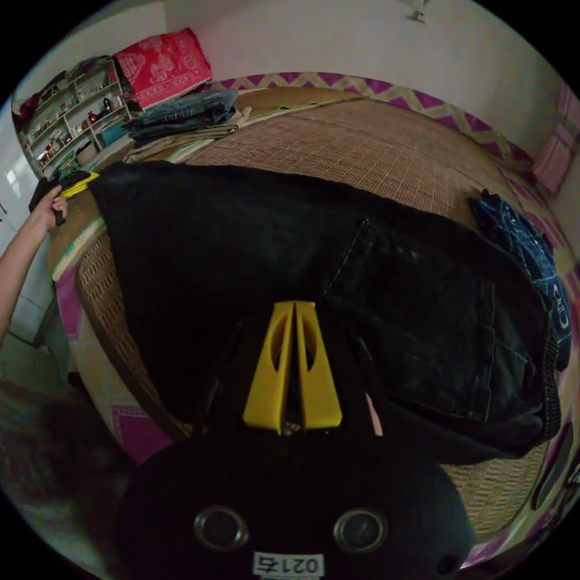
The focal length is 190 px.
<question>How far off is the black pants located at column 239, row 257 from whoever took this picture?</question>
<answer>21.5 cm</answer>
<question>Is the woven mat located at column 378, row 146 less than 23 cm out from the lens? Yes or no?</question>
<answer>No</answer>
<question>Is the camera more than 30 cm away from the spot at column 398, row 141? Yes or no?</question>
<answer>Yes</answer>
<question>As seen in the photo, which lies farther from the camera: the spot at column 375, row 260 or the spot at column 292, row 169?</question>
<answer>The spot at column 292, row 169</answer>
